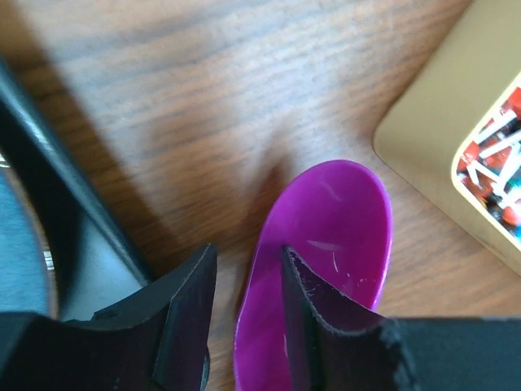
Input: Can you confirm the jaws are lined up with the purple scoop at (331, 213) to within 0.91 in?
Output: no
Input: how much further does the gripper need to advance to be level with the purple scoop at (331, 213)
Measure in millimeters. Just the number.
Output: 12
